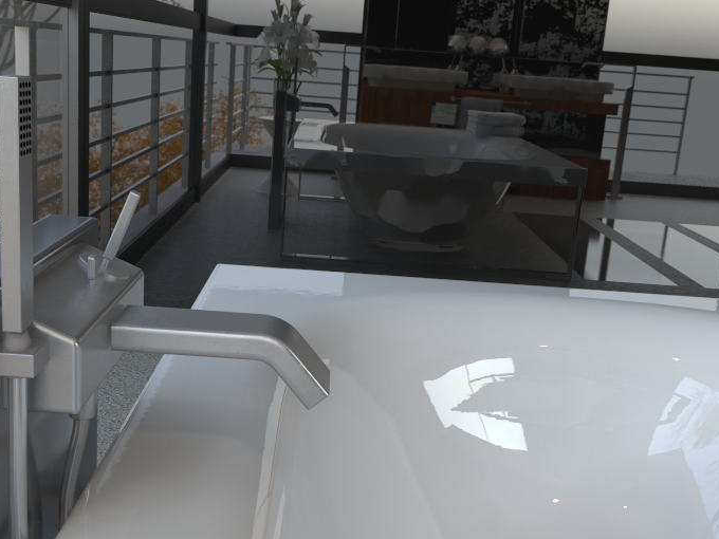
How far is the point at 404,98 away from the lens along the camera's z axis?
2905 millimetres

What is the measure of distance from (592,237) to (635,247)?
0.47ft

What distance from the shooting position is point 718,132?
2947 millimetres

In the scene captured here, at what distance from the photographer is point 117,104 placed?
289cm

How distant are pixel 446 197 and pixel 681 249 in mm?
774

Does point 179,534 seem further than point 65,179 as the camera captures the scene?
No

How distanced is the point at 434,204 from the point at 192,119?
80 centimetres

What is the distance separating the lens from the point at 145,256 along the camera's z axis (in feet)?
9.83

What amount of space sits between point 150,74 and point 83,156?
13.2 inches

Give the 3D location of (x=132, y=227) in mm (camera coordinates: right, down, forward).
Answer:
(-724, -133, 2976)

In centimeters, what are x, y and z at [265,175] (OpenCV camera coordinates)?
(-29, -29, 295)

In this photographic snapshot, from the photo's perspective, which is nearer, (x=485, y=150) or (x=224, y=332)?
(x=224, y=332)

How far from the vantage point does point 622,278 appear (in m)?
3.04

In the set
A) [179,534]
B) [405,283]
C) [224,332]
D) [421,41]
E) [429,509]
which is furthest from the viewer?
[421,41]

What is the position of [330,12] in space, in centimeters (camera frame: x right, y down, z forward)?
(-9, -77, 284)

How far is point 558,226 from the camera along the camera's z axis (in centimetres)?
300

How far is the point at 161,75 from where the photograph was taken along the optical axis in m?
2.87

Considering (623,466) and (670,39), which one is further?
(670,39)

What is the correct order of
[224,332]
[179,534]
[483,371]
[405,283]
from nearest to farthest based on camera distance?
[179,534] → [224,332] → [483,371] → [405,283]

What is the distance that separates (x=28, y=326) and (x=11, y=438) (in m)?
0.09

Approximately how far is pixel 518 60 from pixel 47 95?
349 cm

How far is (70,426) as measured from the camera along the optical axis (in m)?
0.98

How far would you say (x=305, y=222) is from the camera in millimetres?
2983
